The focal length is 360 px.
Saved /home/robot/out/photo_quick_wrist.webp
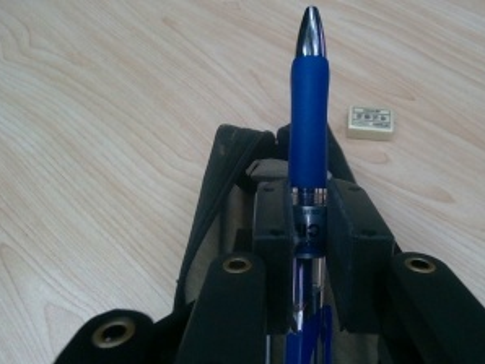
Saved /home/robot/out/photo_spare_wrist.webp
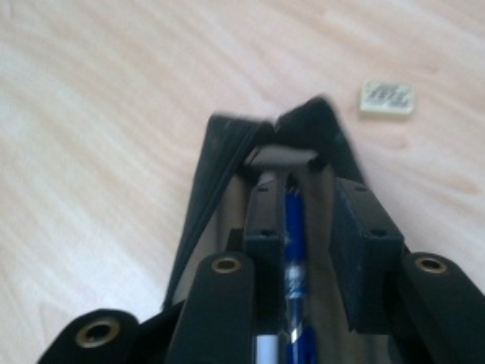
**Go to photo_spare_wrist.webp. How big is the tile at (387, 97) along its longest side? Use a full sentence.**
From one end to the other, the tile at (387, 97) is roughly 3.5 cm.

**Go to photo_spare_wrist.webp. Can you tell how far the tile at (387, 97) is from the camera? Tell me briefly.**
The scene depth at the tile at (387, 97) is 22.8 cm.

